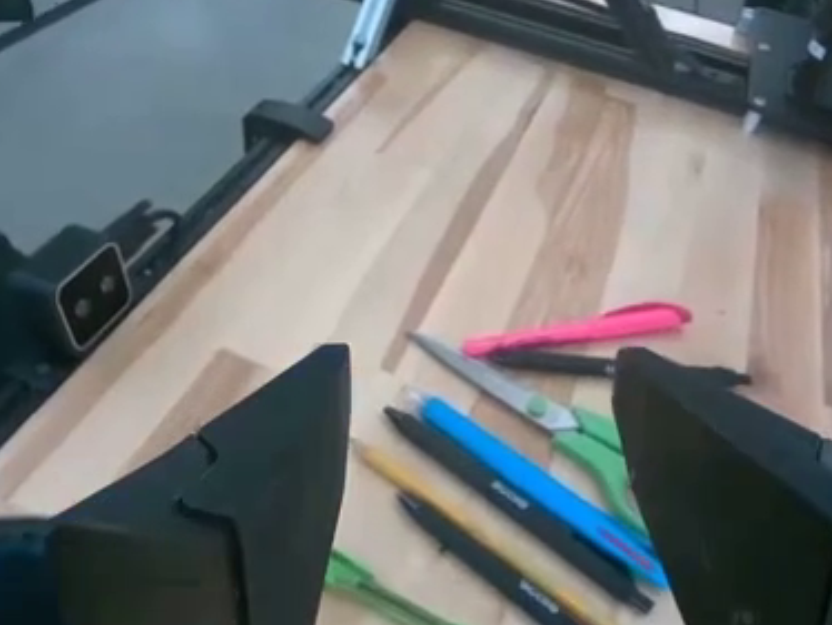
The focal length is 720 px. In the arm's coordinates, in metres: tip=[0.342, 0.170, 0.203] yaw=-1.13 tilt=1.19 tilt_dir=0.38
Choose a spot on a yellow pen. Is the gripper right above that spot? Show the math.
Yellow pen: at (385, 465)
Spot straight below the gripper: below the picture
Offset right in the picture ~ 0.007 m
Offset up in the picture ~ 0.111 m
Picture right, in the arm's axes = (cos(yaw), sin(yaw)) = (cos(-1.13), sin(-1.13)) = (0.427, -0.904)
Picture up, in the arm's axes = (-sin(yaw), cos(yaw)) = (0.904, 0.427)
Move = offset right * picture right + offset up * picture up = 0.007 * (0.427, -0.904) + 0.111 * (0.904, 0.427) = (0.103, 0.041) m
Goal = tip + move = (0.342, 0.170) + (0.103, 0.041) = (0.445, 0.211) m
Distance to move = sqrt(0.103**2 + 0.041**2) = 0.111 m
Lined up (within 0.02 m)? 0.111 >= 0.02, so no
